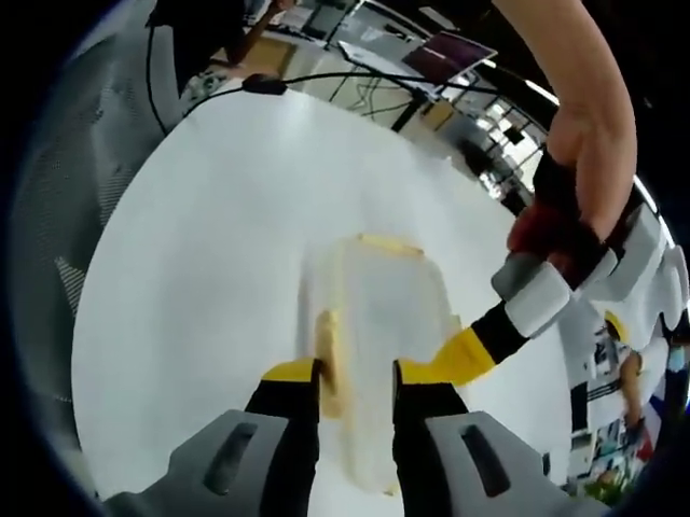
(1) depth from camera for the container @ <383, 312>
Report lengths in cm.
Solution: About 23.2 cm.
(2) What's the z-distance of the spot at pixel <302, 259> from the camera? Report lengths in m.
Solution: About 0.216 m.
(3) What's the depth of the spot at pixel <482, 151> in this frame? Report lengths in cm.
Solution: About 409.9 cm.
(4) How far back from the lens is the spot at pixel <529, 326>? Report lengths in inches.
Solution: About 3.0 in.
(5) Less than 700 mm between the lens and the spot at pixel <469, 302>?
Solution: Yes.
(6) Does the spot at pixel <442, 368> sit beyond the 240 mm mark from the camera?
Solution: No.
